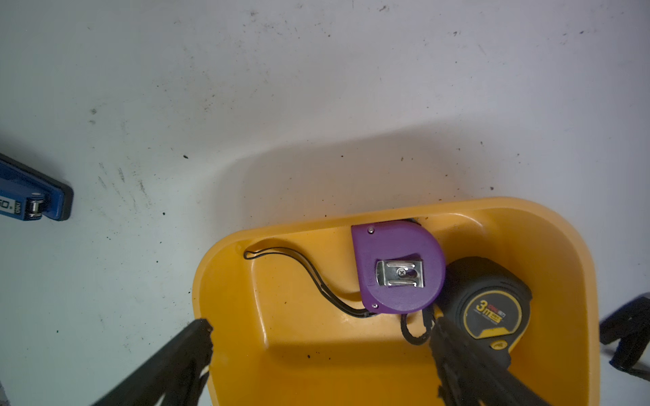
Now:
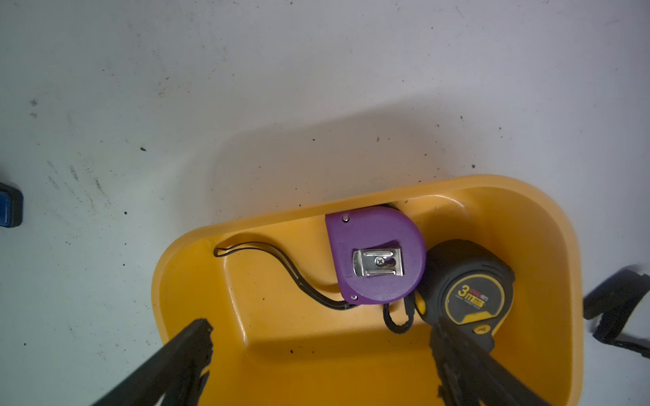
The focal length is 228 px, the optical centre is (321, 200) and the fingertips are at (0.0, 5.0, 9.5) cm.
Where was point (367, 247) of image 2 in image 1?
[390, 259]
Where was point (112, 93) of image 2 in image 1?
[163, 106]
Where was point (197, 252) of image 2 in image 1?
[231, 253]
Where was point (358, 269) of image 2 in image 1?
[381, 278]
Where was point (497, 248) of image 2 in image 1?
[514, 266]
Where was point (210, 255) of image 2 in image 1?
[240, 258]
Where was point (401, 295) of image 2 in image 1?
[420, 306]
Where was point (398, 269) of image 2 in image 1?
[419, 281]
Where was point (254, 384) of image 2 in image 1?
[272, 386]
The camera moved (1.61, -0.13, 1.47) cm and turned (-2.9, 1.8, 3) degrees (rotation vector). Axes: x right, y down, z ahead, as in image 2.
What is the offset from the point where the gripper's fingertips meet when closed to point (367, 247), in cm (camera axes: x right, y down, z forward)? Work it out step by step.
In image 1: (390, 259)
Lens distortion: small
Corrected for the turn = (390, 259) rotated by (2.9, -1.8, -3) degrees = (384, 243)
Disparity in x = 384 - 367 = 17 px
Pixels from centre = 384 - 321 = 63 px
Depth = (focal length · move right - pixels from centre · move ahead) / disparity = (228 · 1.61 - 63 · 1.47) / 17 = (367.08 - 92.61) / 17 = 274.47 / 17 = 16.1 cm
Right of the camera ≈ 3.3 cm
Down from the camera ≈ 3.1 cm
Offset = (right, down, depth) - fingertips = (3.3, 3.1, 16.1) - (0.0, 5.0, 9.5) = (3.3, -1.9, 6.6) cm
Between the fingers? no
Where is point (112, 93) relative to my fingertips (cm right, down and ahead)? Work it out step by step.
In image 1: (163, 106)
Lens distortion: small
Corrected for the turn = (163, 106) rotated by (2.9, -1.8, -3) degrees = (143, 99)
Disparity in x = 143 - 112 = 31 px
Pixels from centre = 143 - 321 = -178 px
Depth = (focal length · move right - pixels from centre · move ahead) / disparity = (228 · 1.61 - (-178) · 1.47) / 31 = (367.08 - (-261.66)) / 31 = 628.74 / 31 = 20.3 cm
Right of the camera ≈ -18.6 cm
Down from the camera ≈ -8.9 cm
Offset = (right, down, depth) - fingertips = (-18.6, -8.9, 20.3) - (0.0, 5.0, 9.5) = (-18.6, -13.9, 10.8) cm
Between the fingers? no
